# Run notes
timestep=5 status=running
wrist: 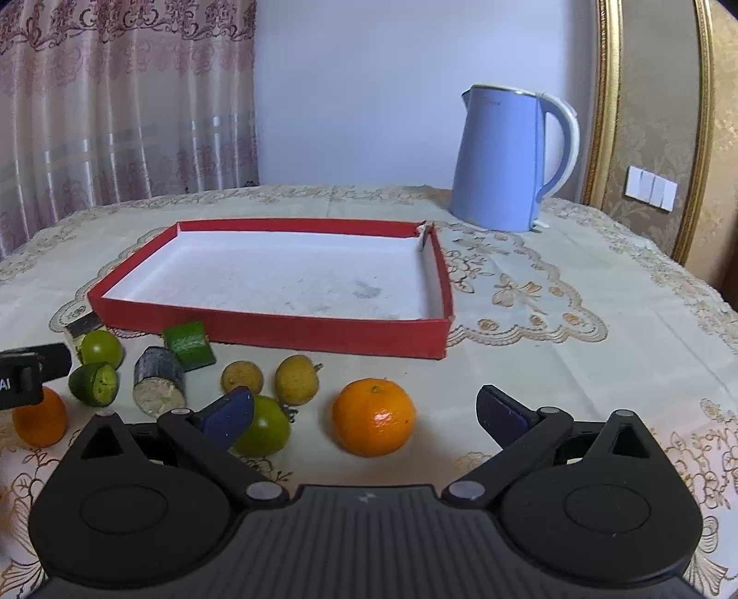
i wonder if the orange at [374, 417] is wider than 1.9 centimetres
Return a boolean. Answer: true
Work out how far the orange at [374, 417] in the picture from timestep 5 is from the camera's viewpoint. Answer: ~15.7 centimetres
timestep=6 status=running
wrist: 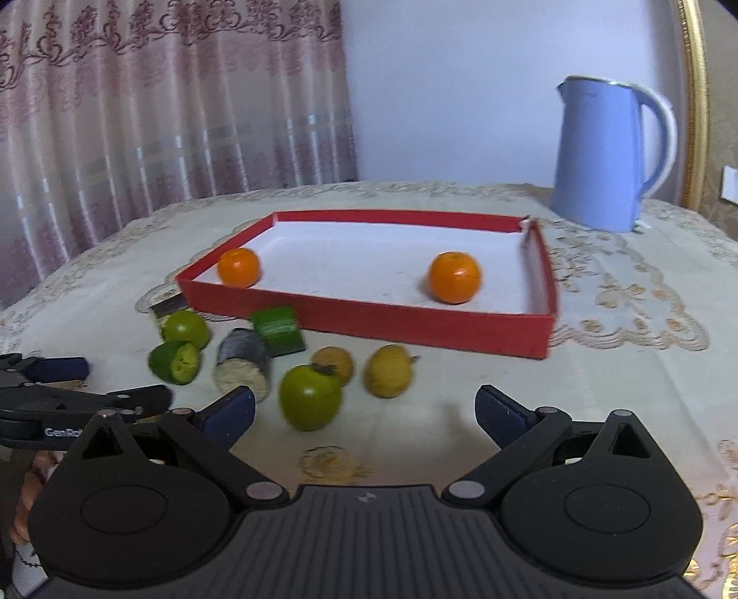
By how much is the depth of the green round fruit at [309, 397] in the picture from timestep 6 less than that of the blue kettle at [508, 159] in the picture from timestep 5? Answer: 28.1 centimetres
